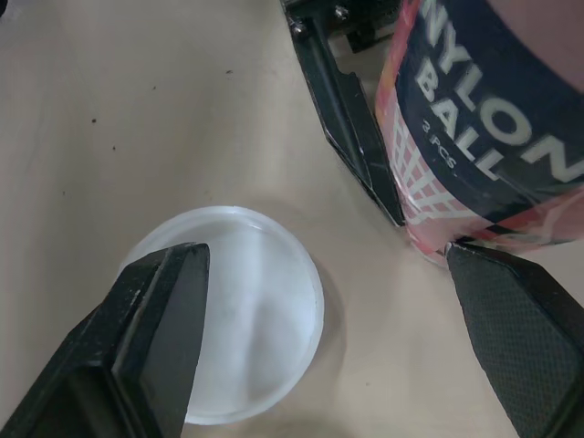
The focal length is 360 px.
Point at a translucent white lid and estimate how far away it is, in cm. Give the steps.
Pixel: (247, 315)
Endpoints: (191, 211), (276, 402)
Apparent span = √((276 - 191)² + (402 - 211)²) = 209 px
True span ≈ 6.3 cm
Distance from the camera = focal length · true span / apparent span = 360 · 6.3 / 209 = 10.9 cm
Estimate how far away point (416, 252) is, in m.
0.123
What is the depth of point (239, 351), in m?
0.112
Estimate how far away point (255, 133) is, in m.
0.140
